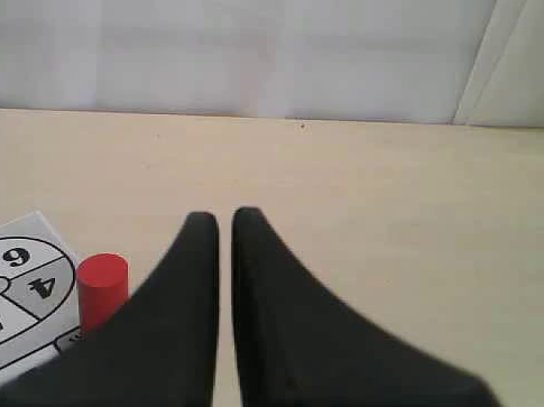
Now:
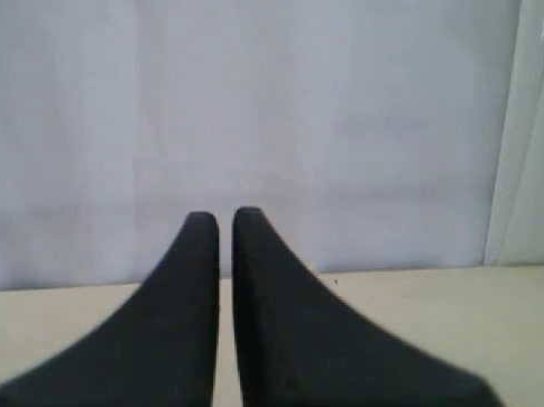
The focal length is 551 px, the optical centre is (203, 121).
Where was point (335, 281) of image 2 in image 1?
[302, 127]
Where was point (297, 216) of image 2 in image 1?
[272, 59]
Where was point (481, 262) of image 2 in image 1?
[452, 119]
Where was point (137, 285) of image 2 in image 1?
[96, 114]
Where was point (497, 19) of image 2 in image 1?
out of view
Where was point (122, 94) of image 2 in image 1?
out of view
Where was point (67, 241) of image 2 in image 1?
[24, 60]
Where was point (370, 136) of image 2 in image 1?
out of view
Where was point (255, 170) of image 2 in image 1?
[233, 3]
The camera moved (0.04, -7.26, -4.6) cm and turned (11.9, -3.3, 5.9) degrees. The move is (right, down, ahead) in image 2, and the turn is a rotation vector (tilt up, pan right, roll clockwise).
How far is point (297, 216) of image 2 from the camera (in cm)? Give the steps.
Match in image 1: (272, 59)
Lens distortion: small
Corrected for the turn = (272, 59) rotated by (-11.9, 3.3, -5.9) degrees = (303, 165)
Shift in y = 165 - 216 = -51 px
Pixels from centre = 165 - 121 = 44 px
Depth = (focal length · move down - pixels from centre · move ahead) / shift = (551 · (-7.26) - 44 · (-4.6)) / (-51) = (-4000.26 - (-202.4)) / (-51) = -3797.86 / (-51) = 74.5 cm
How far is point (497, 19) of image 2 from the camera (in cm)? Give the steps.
Match in image 1: out of view, so can't triangulate
Depth by eye ≈ 67.3 cm
